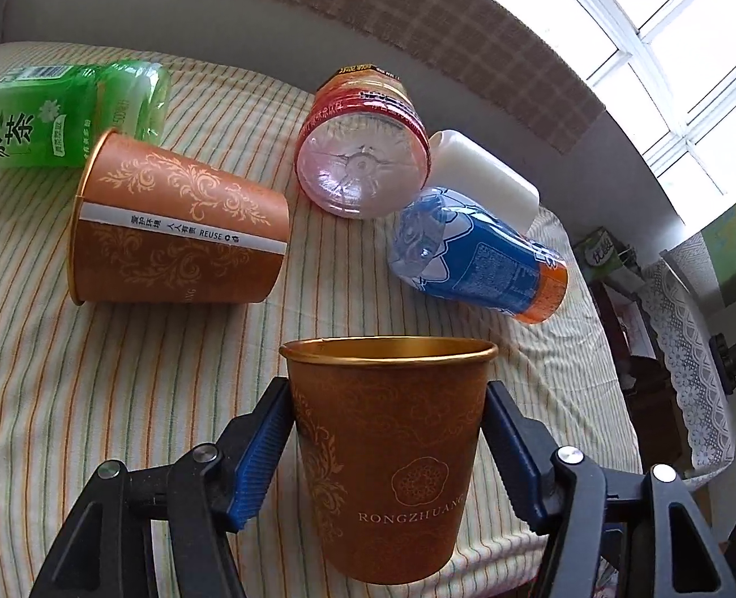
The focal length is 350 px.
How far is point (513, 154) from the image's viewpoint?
1.638 ft

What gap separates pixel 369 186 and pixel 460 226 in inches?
2.59

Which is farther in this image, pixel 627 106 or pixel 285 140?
pixel 627 106

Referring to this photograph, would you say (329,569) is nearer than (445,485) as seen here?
No

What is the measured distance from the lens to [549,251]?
227 mm

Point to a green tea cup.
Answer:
(72, 114)

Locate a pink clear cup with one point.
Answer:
(364, 154)

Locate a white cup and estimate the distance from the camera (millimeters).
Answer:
(486, 171), 237 millimeters

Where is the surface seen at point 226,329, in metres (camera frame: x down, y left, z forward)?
(0.014, 0.066, 0.153)

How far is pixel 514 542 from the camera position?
15.6 centimetres

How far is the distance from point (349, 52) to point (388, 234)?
0.27 meters

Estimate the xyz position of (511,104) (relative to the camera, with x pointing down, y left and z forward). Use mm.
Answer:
(-283, -205, 419)

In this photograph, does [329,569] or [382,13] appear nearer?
[329,569]

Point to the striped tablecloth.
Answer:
(44,392)

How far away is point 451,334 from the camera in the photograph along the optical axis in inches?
8.86

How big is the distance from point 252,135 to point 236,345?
0.530 feet

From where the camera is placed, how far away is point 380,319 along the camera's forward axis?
0.20 meters

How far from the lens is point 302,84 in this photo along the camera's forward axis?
37.5cm

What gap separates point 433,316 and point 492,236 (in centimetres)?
6.6

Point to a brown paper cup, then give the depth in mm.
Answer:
(389,460), 83 mm

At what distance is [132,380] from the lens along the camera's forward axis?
0.12 m

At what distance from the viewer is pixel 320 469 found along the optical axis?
9.3 centimetres
